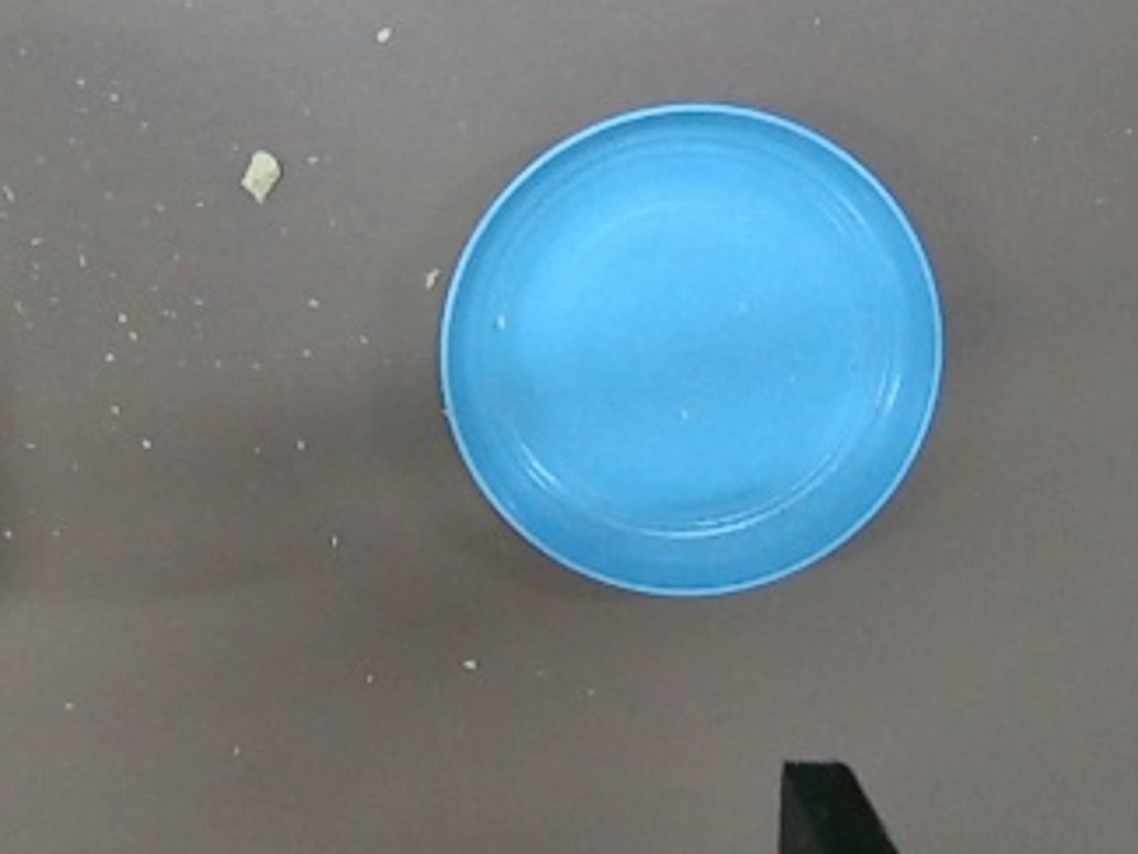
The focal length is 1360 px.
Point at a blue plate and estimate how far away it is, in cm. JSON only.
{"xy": [695, 313], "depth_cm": 55.2}
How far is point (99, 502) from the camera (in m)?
0.574
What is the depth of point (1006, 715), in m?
0.580
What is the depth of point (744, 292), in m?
0.550
